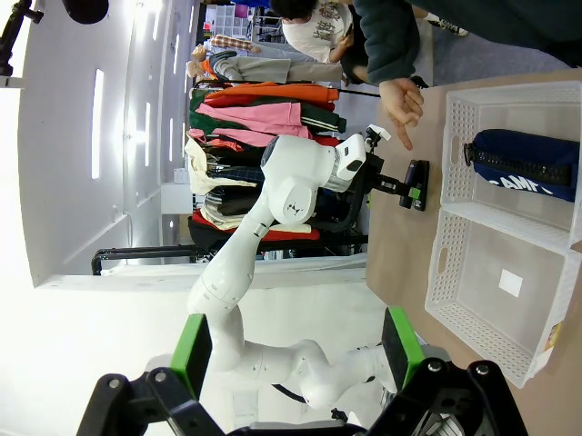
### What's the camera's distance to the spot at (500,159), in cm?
40.0 centimetres.

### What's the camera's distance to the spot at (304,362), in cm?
90.5 centimetres.

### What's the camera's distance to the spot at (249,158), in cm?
182.0 centimetres.

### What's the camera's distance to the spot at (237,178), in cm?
182.6 centimetres.

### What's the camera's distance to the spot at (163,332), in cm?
176.0 centimetres.

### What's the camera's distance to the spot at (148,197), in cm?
470.1 centimetres.

